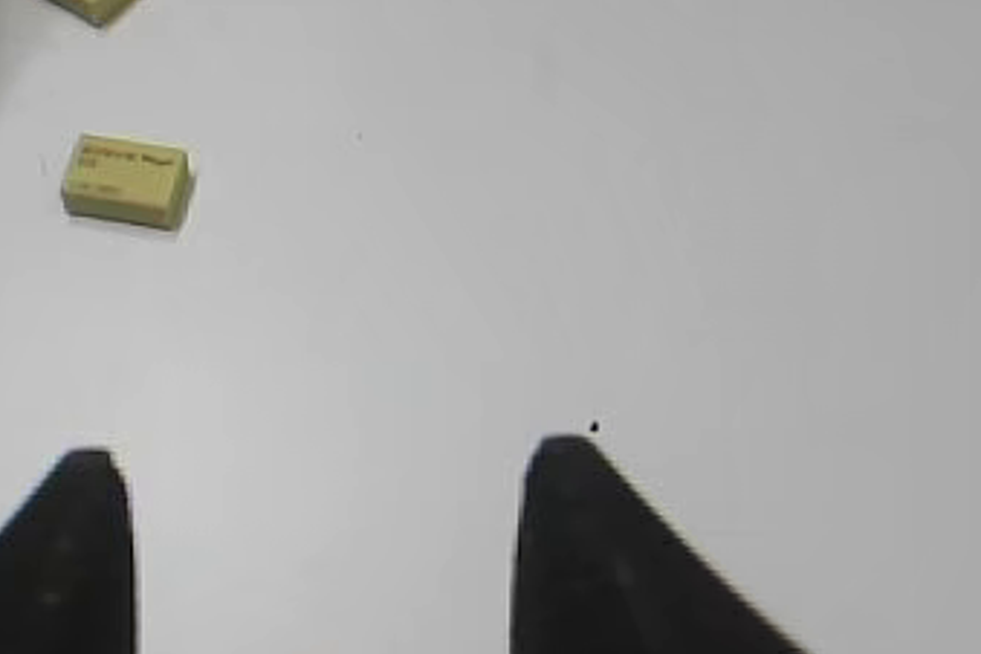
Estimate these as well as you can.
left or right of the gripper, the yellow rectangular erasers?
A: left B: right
A
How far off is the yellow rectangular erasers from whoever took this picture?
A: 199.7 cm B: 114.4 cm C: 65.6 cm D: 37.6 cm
D
